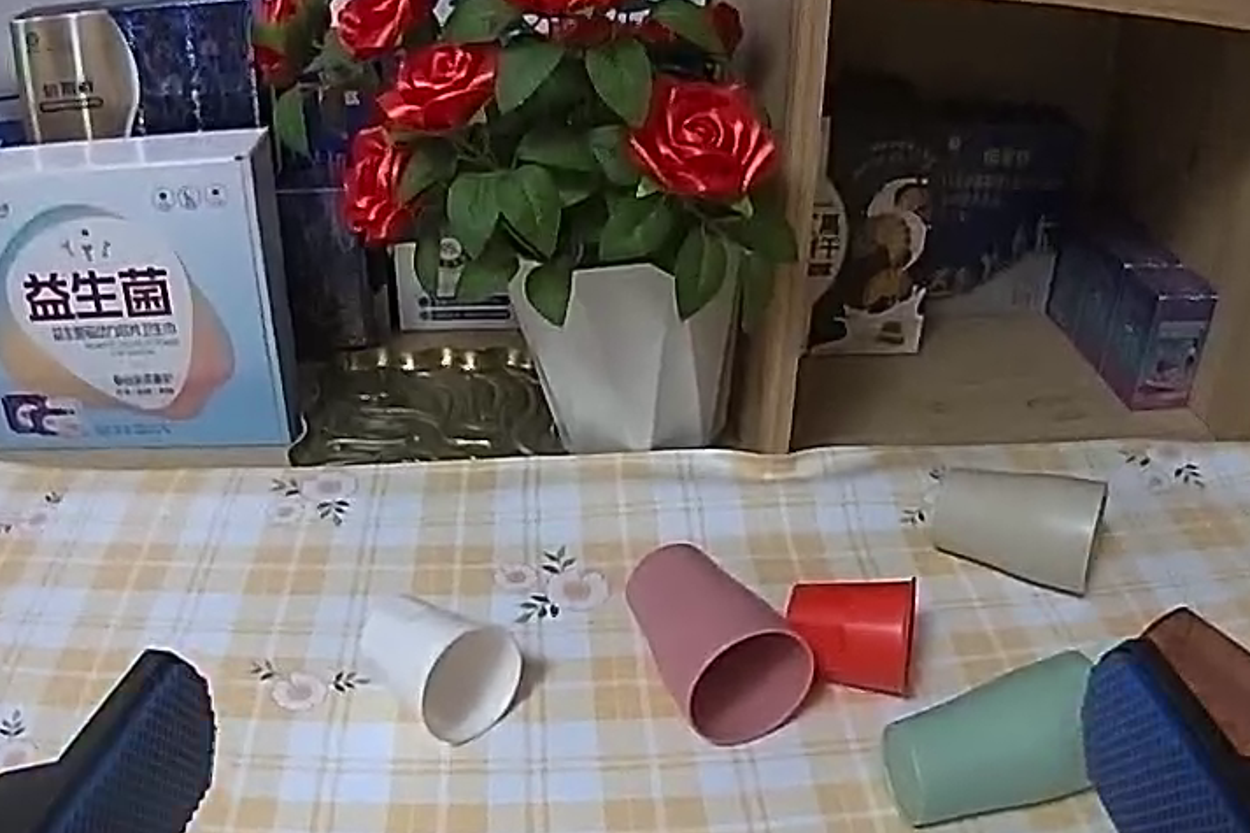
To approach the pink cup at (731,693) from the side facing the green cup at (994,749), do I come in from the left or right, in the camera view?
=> right
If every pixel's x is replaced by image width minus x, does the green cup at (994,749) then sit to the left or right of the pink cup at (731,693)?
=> left
